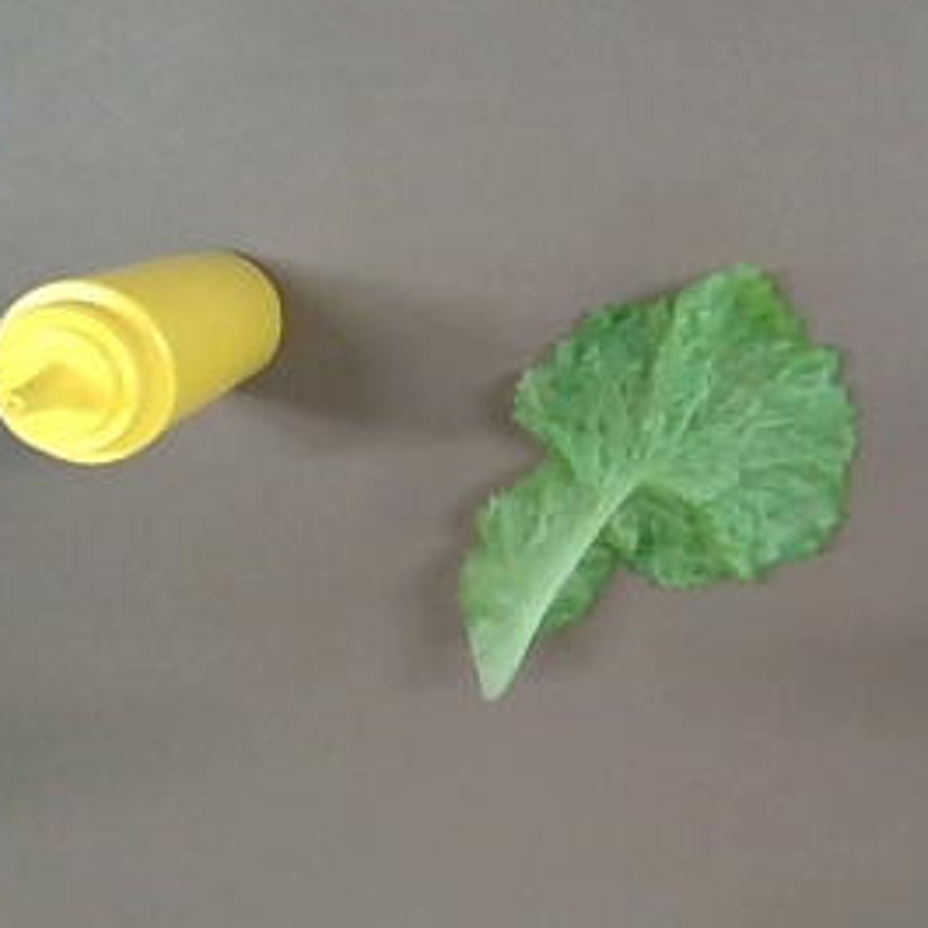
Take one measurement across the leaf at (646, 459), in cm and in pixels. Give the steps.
True size ≈ 14.3 cm
Endpoints: (476, 536), (840, 372)
Size in pixels = √((840 − 476)² + (536 − 372)²) = 399 px
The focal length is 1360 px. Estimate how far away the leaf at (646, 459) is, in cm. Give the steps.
Distance from the camera = focal length × true size ÷ size in pixels = 1360 × 14.3 ÷ 399 = 48.7 cm
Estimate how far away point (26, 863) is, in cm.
54.0
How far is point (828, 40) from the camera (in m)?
0.46
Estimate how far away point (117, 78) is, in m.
0.46
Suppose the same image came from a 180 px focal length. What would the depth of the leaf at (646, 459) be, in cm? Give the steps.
Distance from the camera = focal length × true size ÷ size in pixels = 180 × 14.3 ÷ 399 = 6.5 cm
